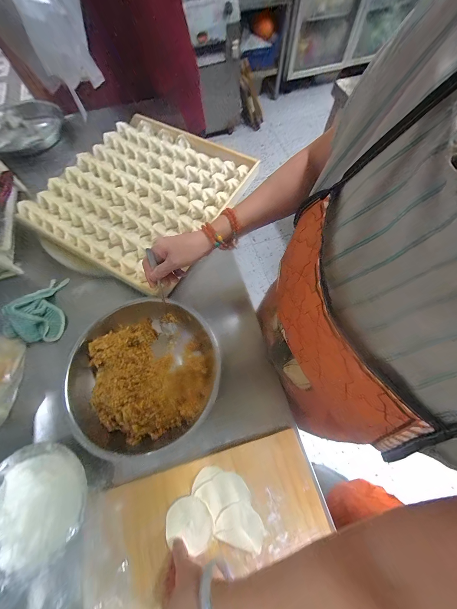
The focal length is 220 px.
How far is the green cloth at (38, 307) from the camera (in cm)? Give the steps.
Endpoints: (0, 318), (67, 318)
True span ≈ 15.9 cm
Apparent span = 67 − 0 = 67 px
Depth = focal length × true span ÷ apparent span = 220 × 15.9 ÷ 67 = 52.2 cm
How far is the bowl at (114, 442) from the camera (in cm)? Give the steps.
Endpoints: (142, 298), (142, 455)
True span ≈ 32.5 cm
Apparent span = 455 − 298 = 157 px
Depth = focal length × true span ÷ apparent span = 220 × 32.5 ÷ 157 = 45.5 cm
